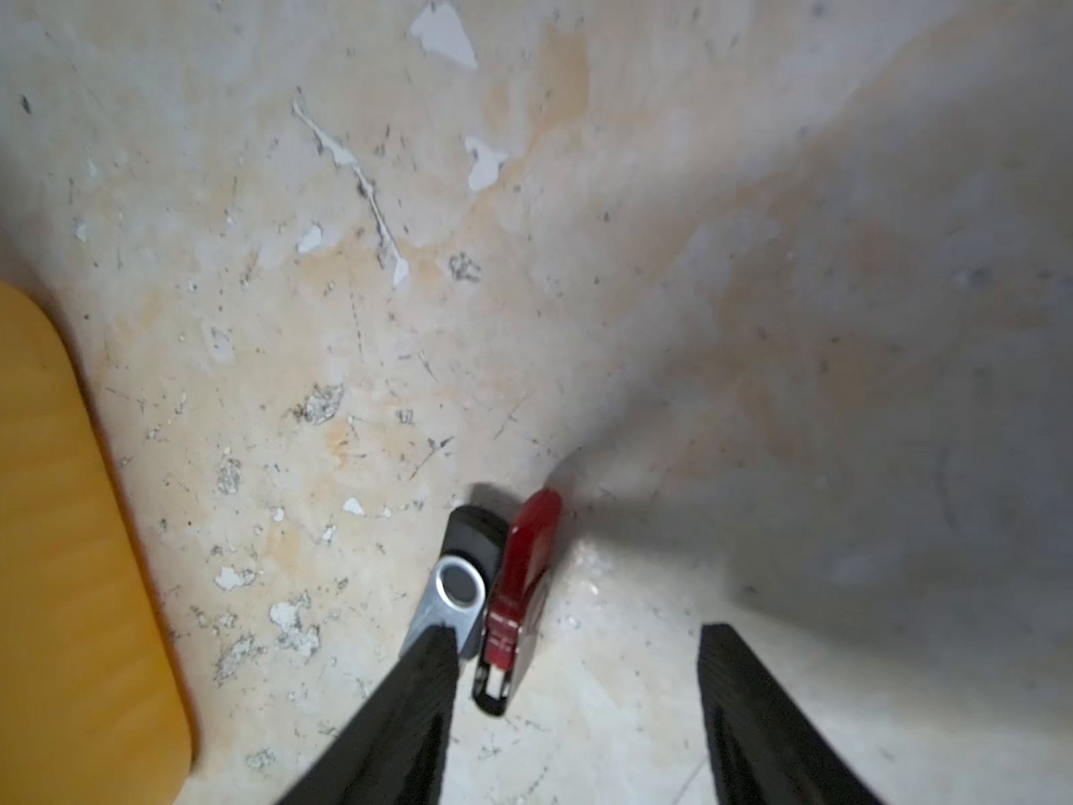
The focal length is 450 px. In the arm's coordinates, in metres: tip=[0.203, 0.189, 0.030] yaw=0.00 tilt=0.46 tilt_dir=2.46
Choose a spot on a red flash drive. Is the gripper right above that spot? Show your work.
Red flash drive: pixel (518, 596)
Where the gripper would land: (590, 587)
Gap right in the image: about -0.012 m
Gap up in the image: about 0.004 m
Image right, in the arm's axes = (cos(yaw), sin(yaw)) = (cos(0.00), sin(0.00)) = (1.000, 0.000)
Image up, in the arm's axes = (-sin(yaw), cos(yaw)) = (0.000, 1.000)
Move = gap right * image right + gap up * image up = -0.012 * (1.000, 0.000) + 0.004 * (0.000, 1.000) = (-0.012, 0.004) m
Target = tip + move = (0.203, 0.189) + (-0.012, 0.004) = (0.191, 0.193) m
Distance to move = sqrt((-0.012)^2 + 0.004^2) = 0.013 m
Lined up (within 0.02 m)? 0.013 < 0.02, so yes
